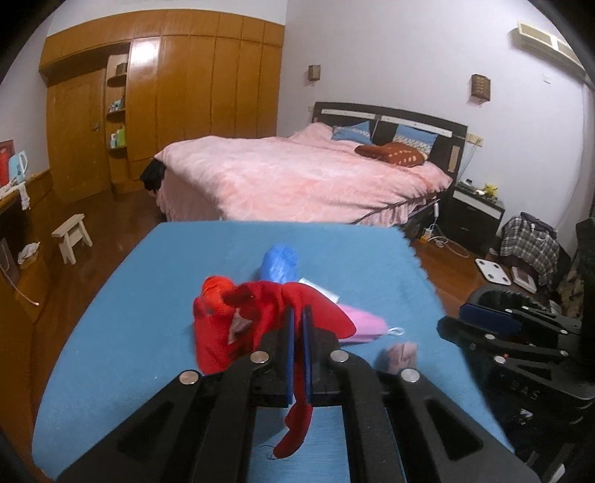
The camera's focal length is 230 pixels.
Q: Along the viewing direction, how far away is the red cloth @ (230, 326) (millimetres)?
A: About 192 mm.
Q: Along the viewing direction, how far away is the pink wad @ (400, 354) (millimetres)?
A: The pink wad @ (400, 354) sits about 214 mm away.
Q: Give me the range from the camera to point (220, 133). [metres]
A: Roughly 2.719 m.
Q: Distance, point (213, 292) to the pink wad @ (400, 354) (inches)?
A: About 8.9 in, straight-line.
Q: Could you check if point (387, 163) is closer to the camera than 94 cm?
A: No.
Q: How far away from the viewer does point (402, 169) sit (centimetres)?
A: Depth: 132.1 cm.
